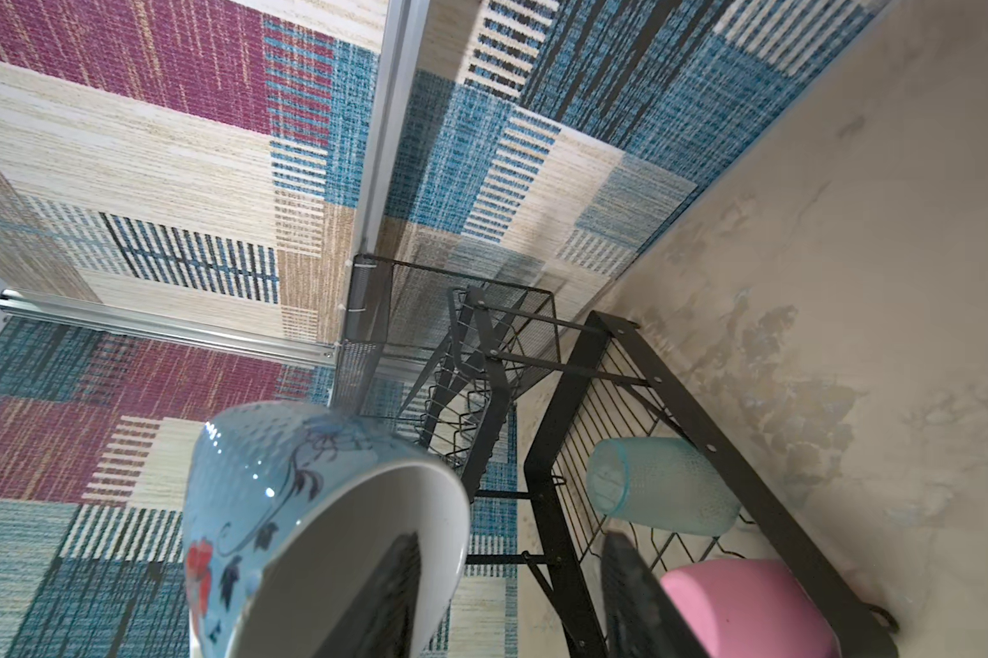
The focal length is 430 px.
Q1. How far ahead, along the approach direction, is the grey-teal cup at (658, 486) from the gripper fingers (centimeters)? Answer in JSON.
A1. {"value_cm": 19.7}

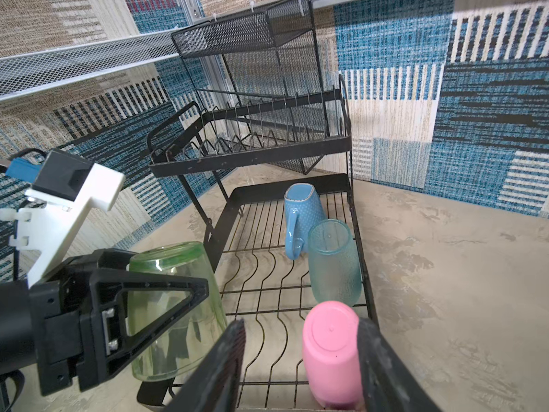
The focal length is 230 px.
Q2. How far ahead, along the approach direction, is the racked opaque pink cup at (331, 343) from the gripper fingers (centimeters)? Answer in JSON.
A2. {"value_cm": 8.3}

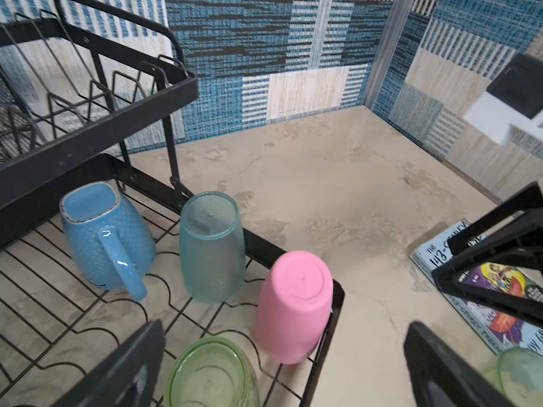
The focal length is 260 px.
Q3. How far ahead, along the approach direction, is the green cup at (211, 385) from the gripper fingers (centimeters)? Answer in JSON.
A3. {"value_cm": 4.5}

